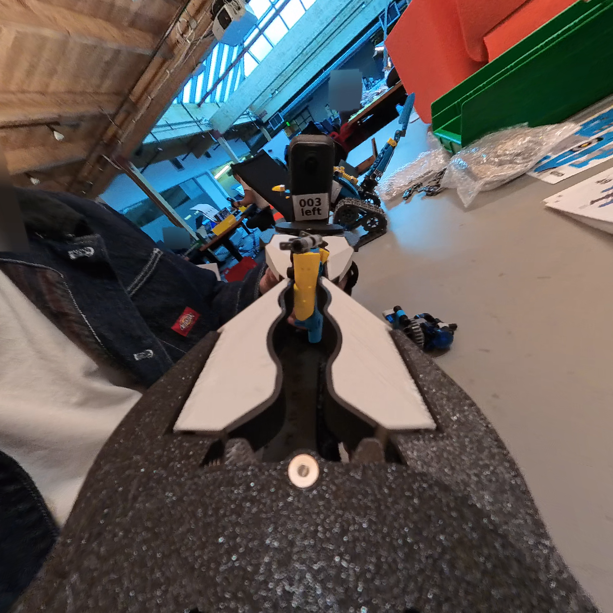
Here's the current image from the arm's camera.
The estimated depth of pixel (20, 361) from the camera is 22 cm.
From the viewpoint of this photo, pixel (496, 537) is 4 cm away.
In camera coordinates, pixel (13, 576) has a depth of 17 cm.
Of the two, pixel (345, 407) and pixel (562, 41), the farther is pixel (562, 41).
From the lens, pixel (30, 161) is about 380 cm away.
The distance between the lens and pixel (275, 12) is 477 cm.
